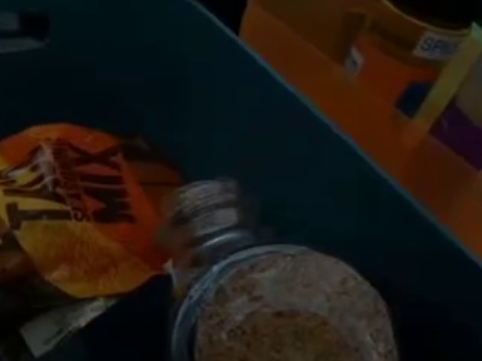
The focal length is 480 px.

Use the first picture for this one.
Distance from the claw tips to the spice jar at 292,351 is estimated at 37 mm.
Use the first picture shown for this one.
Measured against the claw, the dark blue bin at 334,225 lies right.
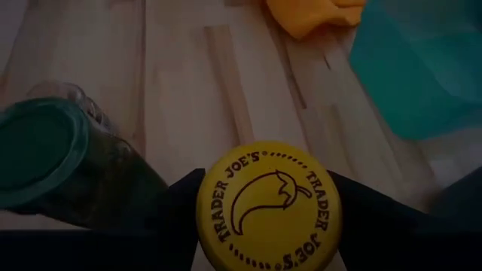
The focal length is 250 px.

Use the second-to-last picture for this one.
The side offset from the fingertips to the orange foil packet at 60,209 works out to 61 mm left.
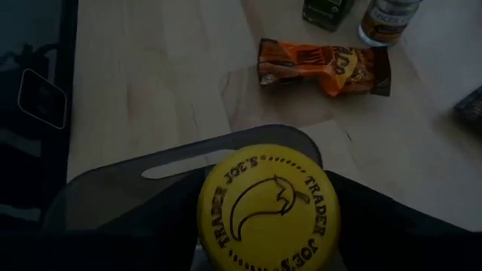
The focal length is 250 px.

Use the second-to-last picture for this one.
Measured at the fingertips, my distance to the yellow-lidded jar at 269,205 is 33 mm.
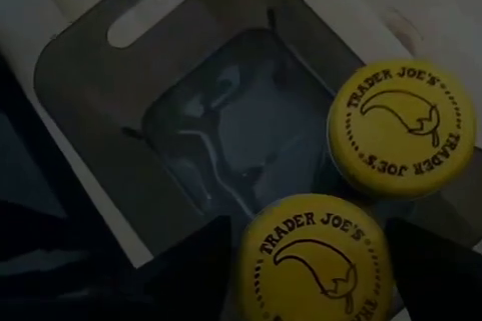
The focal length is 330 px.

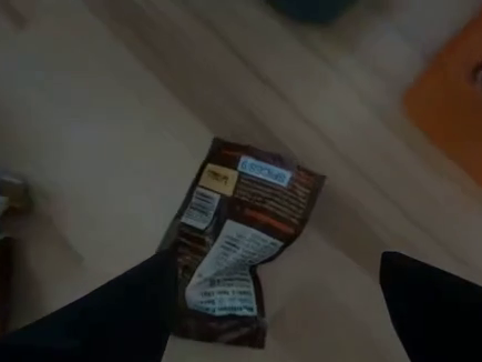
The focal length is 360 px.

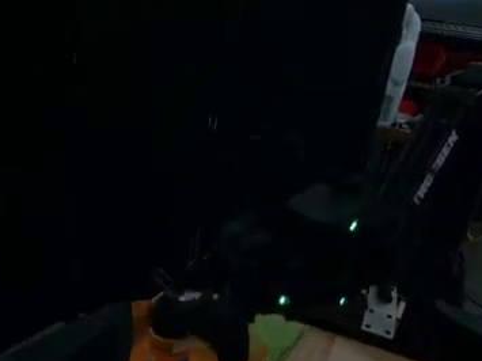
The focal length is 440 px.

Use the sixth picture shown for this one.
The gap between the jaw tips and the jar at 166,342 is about 384 mm.
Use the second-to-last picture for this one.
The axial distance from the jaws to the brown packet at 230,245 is 89 mm.
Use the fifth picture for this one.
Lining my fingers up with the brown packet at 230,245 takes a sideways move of 22 mm left.
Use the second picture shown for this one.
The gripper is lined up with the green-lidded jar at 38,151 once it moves 85 mm left and 20 mm up.
